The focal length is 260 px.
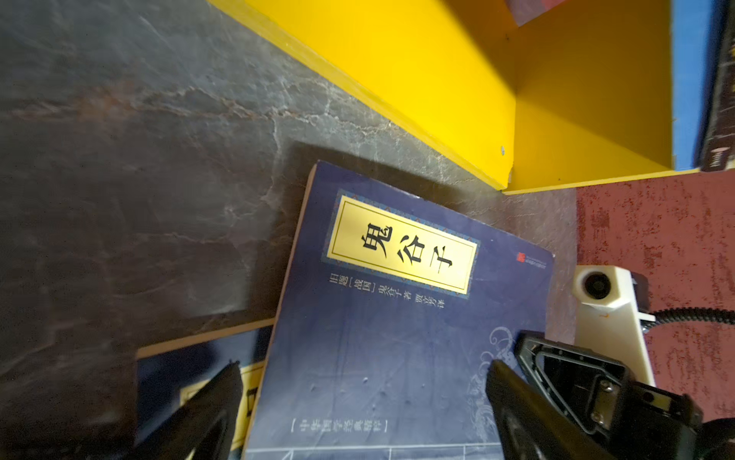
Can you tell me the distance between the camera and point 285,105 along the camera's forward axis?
0.14 metres

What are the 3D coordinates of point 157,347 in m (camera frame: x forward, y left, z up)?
(0.099, 0.080, -0.043)

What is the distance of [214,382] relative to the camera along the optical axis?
0.269ft

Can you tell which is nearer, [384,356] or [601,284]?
[384,356]

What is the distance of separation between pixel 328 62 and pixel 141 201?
0.355 feet

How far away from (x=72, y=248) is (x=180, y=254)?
0.03 meters

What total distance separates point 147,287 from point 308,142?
9.5 centimetres

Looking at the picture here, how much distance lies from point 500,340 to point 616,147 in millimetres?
206

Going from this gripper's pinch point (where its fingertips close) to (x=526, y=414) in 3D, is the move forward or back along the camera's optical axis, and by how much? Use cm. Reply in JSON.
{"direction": "back", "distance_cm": 2.2}

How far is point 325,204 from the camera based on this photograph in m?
0.12

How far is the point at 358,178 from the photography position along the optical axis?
0.13m

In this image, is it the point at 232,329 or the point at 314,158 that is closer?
the point at 232,329

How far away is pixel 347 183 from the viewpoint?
12.5cm

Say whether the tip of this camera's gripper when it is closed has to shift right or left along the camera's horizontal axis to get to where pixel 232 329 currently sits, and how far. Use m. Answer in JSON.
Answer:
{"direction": "left", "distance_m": 0.059}

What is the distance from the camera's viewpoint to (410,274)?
13.9 cm

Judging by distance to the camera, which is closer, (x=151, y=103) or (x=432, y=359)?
(x=151, y=103)

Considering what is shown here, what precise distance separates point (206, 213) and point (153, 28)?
7.0cm

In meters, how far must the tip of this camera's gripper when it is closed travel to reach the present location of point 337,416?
0.04

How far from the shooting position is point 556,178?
26.7 centimetres

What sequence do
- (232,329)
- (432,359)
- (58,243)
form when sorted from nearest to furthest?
(58,243), (232,329), (432,359)

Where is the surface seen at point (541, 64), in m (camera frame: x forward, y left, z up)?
(0.296, -0.203, 0.176)

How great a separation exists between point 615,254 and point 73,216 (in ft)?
2.62

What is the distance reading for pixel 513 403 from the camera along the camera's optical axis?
0.08m

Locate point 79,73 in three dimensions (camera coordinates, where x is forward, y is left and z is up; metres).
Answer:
(0.088, 0.098, 0.050)

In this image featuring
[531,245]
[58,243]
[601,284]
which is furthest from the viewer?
[601,284]

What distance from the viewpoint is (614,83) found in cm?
24.2

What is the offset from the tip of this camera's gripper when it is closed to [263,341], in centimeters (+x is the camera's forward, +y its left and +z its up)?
(2.8, 4.7, 0.1)
